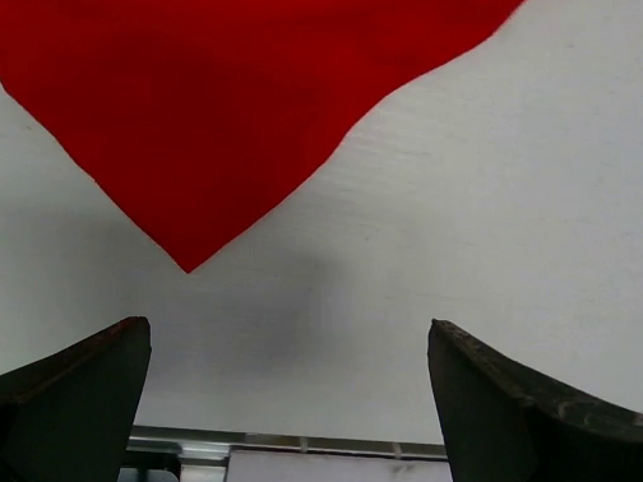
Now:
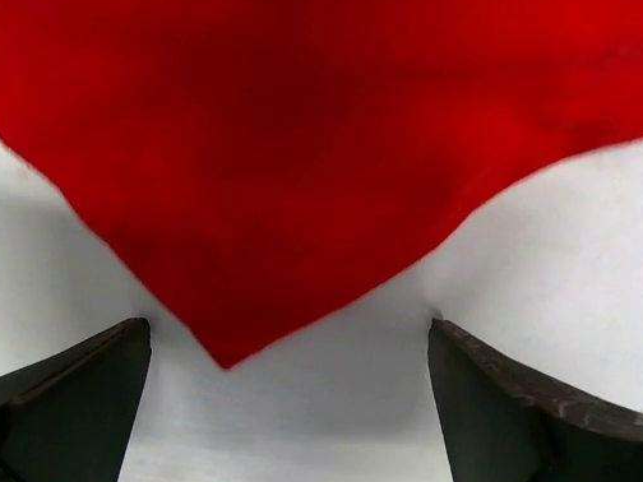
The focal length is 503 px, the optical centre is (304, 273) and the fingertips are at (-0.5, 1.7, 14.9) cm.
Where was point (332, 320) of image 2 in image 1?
[262, 225]
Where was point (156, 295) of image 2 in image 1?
[136, 222]
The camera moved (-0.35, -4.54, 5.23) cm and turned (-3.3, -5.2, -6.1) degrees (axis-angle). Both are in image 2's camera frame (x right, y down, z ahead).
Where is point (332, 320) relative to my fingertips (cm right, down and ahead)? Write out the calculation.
In image 1: (262, 225)
Lens distortion: small
With the camera's turn undone = (262, 225) rotated by (3.3, 5.2, 6.1) degrees = (314, 194)
Parallax in y = 194 - 320 = -126 px
Pixels from centre = 194 - 273 = -79 px
Depth = (focal length * move down - pixels from centre * move ahead) / parallax = (503 * (-4.54) - (-79) * 5.23) / (-126) = (-2283.62 - (-413.17)) / (-126) = -1870.45 / (-126) = 14.8 cm
Right of the camera = (x - centre x) * depth / focal length = (332 - 304) * 14.8 / 503 = 0.8 cm
Down from the camera = (y - centre y) * depth / focal length = (320 - 273) * 14.8 / 503 = 1.4 cm
From the fingertips = (right, down, depth) - fingertips = (0.8, 1.4, 14.8) - (-0.5, 1.7, 14.9) = (1.3, -0.3, -0.1) cm
Is that point where the fingertips would close? yes
